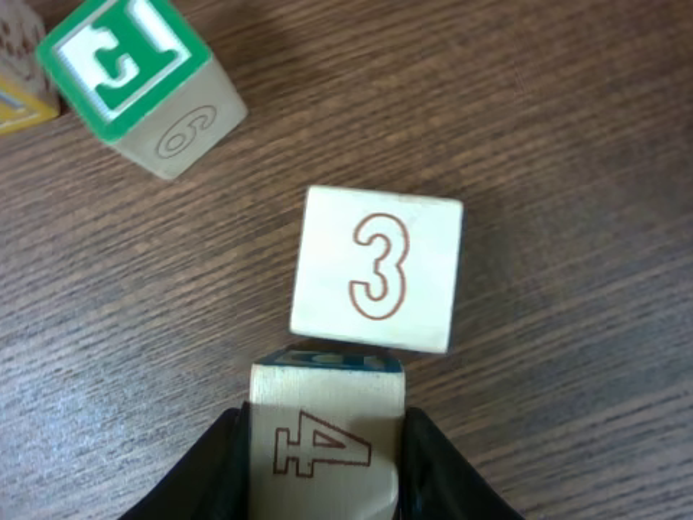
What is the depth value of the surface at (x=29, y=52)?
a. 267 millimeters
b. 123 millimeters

b.

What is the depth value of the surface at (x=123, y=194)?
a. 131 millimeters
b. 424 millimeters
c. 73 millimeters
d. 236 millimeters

a.

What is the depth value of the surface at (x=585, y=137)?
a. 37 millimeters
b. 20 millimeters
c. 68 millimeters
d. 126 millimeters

d.

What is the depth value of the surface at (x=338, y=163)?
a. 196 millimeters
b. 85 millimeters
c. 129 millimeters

c.

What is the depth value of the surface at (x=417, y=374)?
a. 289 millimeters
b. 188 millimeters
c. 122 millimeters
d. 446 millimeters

c.

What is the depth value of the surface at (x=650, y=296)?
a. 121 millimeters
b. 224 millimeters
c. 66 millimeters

a.

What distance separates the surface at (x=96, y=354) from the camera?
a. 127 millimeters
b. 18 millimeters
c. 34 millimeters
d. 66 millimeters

a.

